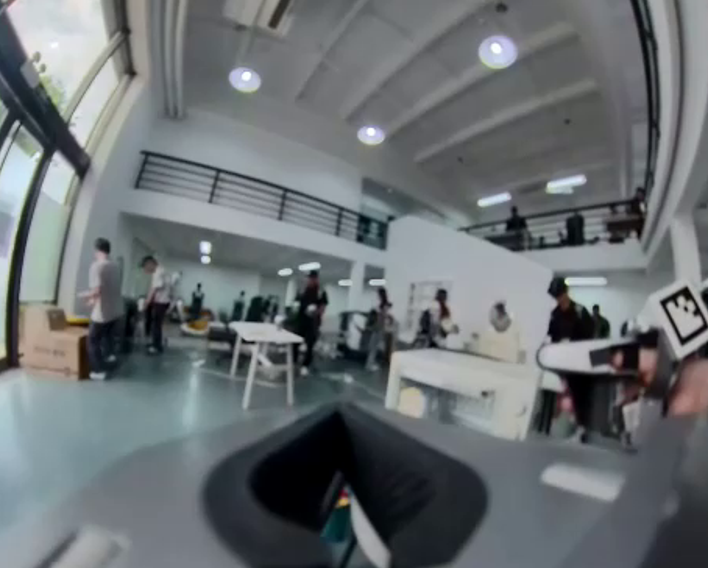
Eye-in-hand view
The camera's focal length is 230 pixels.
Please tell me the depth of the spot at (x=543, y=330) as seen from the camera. Approx. 3.06 meters.
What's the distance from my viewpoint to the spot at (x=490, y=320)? Approx. 3.65 meters.
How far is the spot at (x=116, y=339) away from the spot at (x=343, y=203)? Approx. 4.96 meters.
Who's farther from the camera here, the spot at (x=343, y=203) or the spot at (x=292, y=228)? The spot at (x=343, y=203).
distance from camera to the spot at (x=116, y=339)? Approx. 2.17 meters.
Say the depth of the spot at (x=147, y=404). Approx. 1.45 meters.
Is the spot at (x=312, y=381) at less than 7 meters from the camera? Yes.
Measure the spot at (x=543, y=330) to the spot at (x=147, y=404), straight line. Approx. 4.95 meters.
